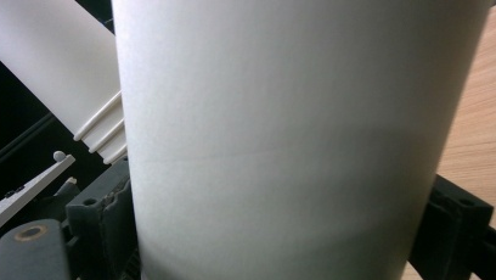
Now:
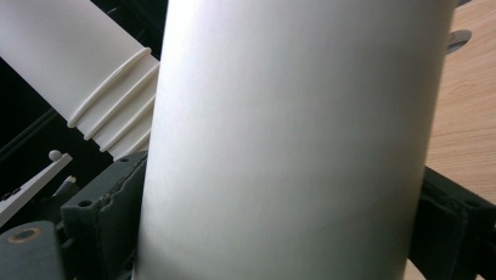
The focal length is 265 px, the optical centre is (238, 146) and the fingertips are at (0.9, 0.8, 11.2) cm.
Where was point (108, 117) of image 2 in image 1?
[113, 133]
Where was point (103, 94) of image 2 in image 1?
[106, 114]
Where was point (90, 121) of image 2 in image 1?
[96, 136]
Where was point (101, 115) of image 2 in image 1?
[106, 131]
